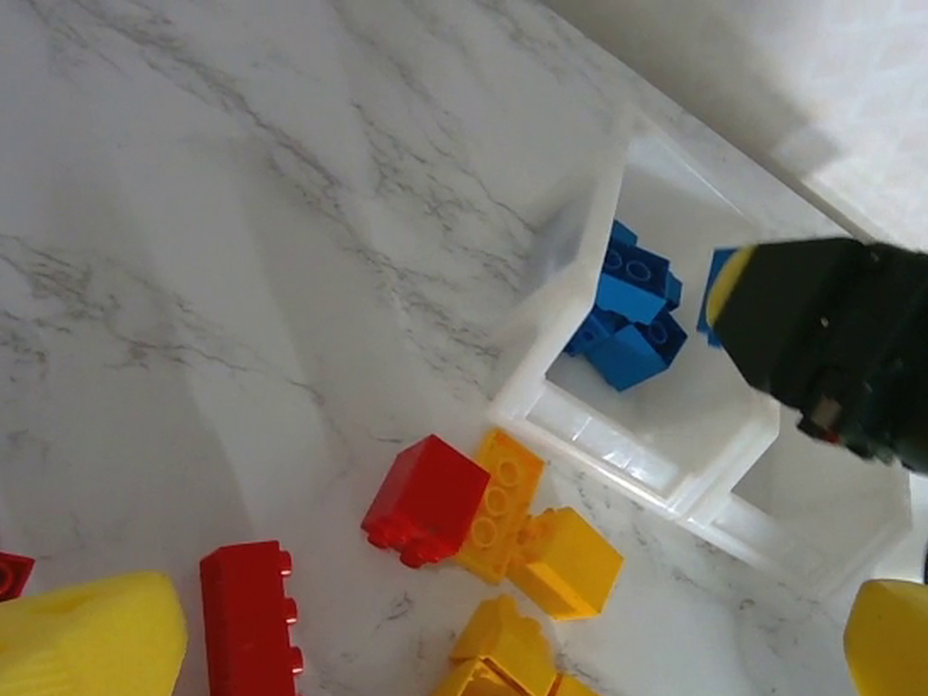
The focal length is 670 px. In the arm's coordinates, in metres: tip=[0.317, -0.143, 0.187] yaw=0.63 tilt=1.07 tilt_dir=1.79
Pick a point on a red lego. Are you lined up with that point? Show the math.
Red lego: pixel (248, 669)
Going straight down, the gripper lands at: (239, 652)
Error right in the picture ≈ 0.003 m
Error up in the picture ≈ -0.005 m
Picture right, in the arm's axes = (cos(yaw), sin(yaw)) = (cos(0.63), sin(0.63)) = (0.808, 0.589)
Picture up, in the arm's axes = (-sin(yaw), cos(yaw)) = (-0.589, 0.808)
Move = error right · picture right + error up · picture up = 0.003 · (0.808, 0.589) + (-0.005) · (-0.589, 0.808) = (0.005, -0.002) m
Target = tip + move = (0.317, -0.143) + (0.005, -0.002) = (0.322, -0.145) m
Distance to move = √(0.005² + (-0.002)²) = 0.005 m
Lined up (within 0.02 m)? 0.005 < 0.02, so yes
